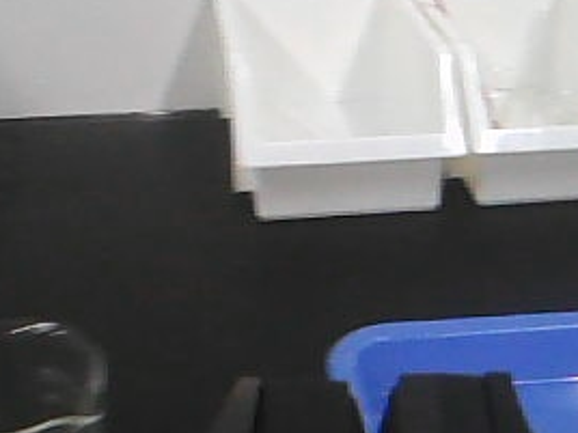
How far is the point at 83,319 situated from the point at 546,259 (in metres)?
0.294

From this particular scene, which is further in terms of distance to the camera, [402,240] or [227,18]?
[227,18]

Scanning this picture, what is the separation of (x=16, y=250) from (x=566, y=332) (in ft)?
1.176

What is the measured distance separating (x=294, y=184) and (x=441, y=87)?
0.120 meters

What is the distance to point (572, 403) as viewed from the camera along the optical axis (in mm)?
555

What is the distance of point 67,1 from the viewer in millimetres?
860

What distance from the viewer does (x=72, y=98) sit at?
900 mm

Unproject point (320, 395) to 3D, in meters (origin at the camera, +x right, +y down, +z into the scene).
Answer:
(0.003, 0.019, 0.111)

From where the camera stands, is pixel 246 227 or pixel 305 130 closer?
pixel 246 227

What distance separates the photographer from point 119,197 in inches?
30.55

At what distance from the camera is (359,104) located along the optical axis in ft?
2.914

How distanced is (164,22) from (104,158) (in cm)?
12.9

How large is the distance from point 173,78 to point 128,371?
36.7cm

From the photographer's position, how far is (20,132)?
0.878m

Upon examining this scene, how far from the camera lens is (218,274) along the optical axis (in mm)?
680

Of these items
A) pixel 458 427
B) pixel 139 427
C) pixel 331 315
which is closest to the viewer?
pixel 458 427

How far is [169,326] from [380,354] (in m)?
0.137

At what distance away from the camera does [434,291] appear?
656 millimetres

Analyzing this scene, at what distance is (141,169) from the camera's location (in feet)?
2.675

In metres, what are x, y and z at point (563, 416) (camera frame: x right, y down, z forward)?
(0.143, 0.104, 0.547)

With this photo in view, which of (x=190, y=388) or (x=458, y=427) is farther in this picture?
(x=190, y=388)

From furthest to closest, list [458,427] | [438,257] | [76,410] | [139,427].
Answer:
1. [438,257]
2. [139,427]
3. [76,410]
4. [458,427]

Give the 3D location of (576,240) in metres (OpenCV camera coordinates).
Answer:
(0.196, 0.016, 0.711)
